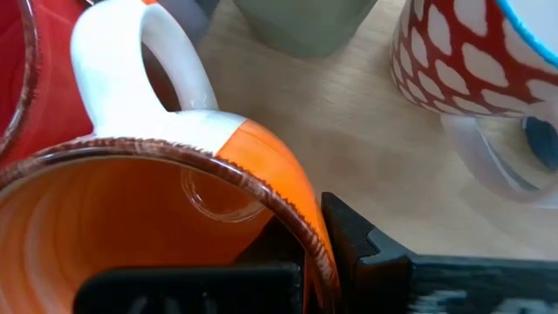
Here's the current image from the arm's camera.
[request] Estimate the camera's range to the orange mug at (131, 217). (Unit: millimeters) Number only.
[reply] 114
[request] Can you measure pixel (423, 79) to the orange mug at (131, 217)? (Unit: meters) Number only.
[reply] 0.132
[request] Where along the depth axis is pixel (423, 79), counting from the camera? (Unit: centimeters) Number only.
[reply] 11.7
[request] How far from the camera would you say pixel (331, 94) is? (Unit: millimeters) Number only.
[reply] 173
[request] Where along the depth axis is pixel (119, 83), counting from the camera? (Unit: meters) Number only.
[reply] 0.070
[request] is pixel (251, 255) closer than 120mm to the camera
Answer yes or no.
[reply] Yes.
